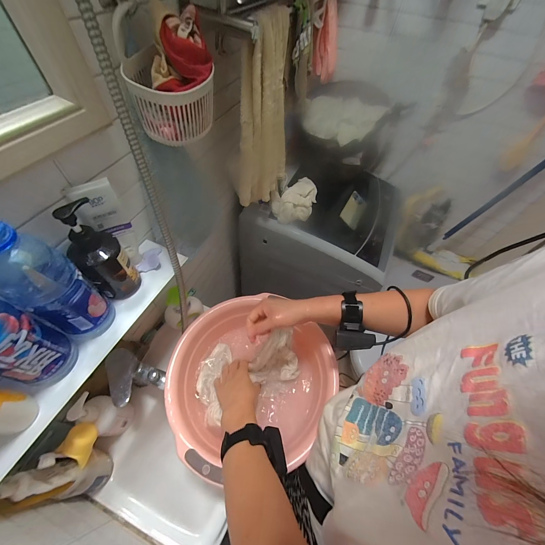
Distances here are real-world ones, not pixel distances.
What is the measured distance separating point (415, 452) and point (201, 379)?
459mm

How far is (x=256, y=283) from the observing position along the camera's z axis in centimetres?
104.1

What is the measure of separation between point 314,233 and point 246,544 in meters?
0.657

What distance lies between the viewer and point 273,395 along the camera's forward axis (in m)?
0.552

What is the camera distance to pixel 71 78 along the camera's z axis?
26.7 cm

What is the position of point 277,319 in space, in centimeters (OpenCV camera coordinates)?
(0.9, 8.3, 43.5)

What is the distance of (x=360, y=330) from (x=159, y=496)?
52.1 cm

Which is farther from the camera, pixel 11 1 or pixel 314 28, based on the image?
pixel 314 28

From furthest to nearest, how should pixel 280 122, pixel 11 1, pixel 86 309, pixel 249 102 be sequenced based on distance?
1. pixel 280 122
2. pixel 249 102
3. pixel 86 309
4. pixel 11 1

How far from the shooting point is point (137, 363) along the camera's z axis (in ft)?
1.575

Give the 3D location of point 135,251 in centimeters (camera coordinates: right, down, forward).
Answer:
(-24.7, -3.7, 43.9)

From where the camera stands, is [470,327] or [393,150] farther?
[393,150]

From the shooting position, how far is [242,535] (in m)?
0.236

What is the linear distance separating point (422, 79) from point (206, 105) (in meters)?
0.727

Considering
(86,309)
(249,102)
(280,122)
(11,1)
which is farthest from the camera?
(280,122)

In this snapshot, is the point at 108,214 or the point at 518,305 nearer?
the point at 518,305

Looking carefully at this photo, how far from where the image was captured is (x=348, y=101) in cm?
74.5

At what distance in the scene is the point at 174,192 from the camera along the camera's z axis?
0.490 meters

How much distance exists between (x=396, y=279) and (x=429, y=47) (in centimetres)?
79.4

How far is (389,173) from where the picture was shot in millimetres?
958

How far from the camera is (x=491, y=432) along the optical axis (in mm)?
181

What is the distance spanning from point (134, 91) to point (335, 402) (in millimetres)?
560

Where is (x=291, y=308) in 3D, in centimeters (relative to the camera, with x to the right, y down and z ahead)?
(3.4, 6.5, 44.2)
